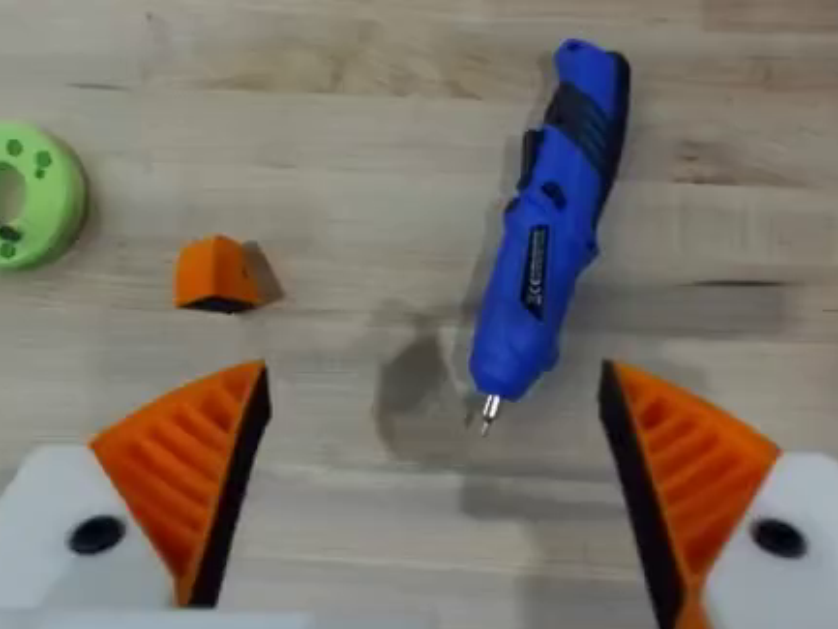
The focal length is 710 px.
Would you mind estimating how wide the blue screwdriver at (546, 213) is? 5.3 cm.
How far away does the blue screwdriver at (546, 213) sit from the point where this was shot? 38.6 cm.
Could you tell me how far apart the blue screwdriver at (546, 213) and the loose orange wedge at (219, 275) really are? 17.7 cm.
